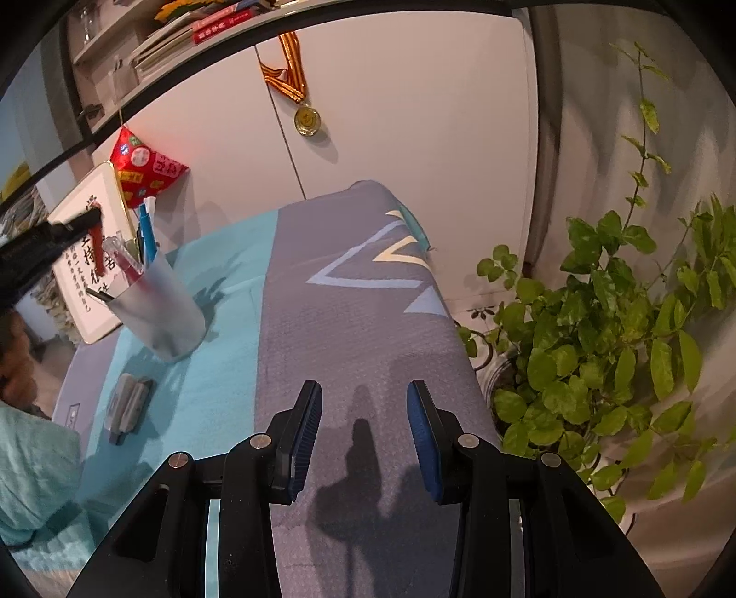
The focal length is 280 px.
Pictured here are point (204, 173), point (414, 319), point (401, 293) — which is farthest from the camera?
point (204, 173)

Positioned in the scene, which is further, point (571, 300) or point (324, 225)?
point (324, 225)

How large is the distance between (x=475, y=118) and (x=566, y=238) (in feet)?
1.272

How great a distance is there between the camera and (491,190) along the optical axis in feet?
1.838

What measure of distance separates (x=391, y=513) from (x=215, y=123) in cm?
65.7

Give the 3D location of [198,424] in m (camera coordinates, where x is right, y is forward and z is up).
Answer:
(-0.135, 0.186, -0.088)

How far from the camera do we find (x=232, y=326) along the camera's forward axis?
0.253 m

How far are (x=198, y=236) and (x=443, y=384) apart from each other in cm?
69.1

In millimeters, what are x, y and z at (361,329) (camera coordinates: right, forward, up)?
(-4, 219, -12)

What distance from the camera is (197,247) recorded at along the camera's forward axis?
40.3cm

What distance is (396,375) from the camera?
0.186 m

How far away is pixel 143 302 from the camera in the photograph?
186mm

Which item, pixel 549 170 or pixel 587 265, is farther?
pixel 549 170

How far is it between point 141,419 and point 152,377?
0.049 meters

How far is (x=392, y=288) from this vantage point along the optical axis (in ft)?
0.792

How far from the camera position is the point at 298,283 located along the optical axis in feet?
0.898

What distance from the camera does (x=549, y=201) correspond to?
578 mm

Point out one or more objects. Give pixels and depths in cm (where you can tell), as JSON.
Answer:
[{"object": "pen", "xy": [97, 250]}, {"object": "cloth-covered table", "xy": [359, 331], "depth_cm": 21.8}, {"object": "leafy plant", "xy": [621, 331]}, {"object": "medal", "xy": [307, 120], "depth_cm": 43.1}, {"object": "red pouch", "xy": [145, 168], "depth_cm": 38.4}]
